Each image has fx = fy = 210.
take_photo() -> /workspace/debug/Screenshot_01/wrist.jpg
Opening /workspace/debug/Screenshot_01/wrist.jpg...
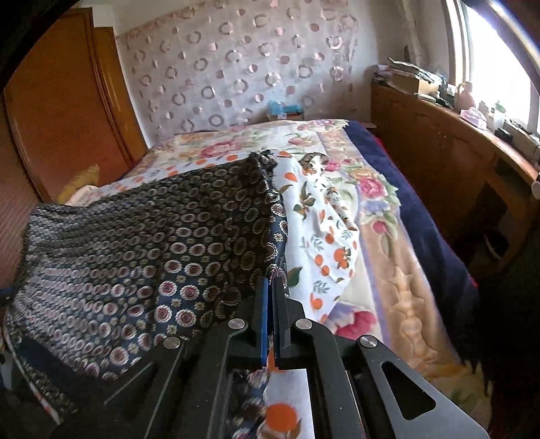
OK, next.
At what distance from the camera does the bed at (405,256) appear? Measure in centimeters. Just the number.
51.7
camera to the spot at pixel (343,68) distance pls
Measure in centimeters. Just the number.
145.4
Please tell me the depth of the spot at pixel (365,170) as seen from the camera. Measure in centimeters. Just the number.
81.4
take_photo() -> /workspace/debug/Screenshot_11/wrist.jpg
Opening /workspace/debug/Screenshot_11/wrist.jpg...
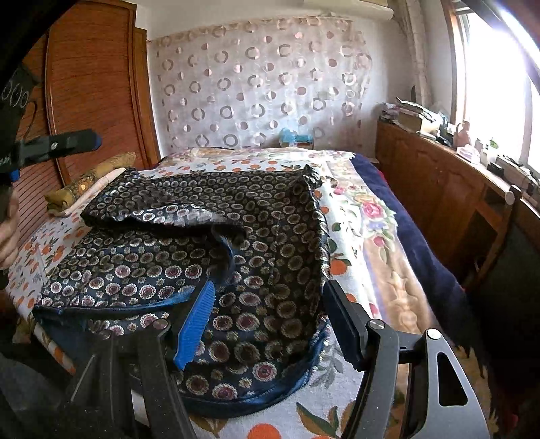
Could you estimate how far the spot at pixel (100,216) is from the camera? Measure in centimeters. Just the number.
21.6
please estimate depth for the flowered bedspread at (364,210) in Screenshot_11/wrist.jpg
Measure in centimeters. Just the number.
80.1
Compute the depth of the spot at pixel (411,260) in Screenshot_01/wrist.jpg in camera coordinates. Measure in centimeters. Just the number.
50.4
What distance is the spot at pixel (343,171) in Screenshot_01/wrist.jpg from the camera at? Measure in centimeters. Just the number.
82.7
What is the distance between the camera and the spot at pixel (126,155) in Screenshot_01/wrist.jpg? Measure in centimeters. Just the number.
113.8
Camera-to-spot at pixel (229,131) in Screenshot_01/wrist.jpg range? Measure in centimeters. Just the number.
134.3
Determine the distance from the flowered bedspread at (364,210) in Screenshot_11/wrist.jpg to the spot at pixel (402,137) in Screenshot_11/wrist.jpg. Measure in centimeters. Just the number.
114.7
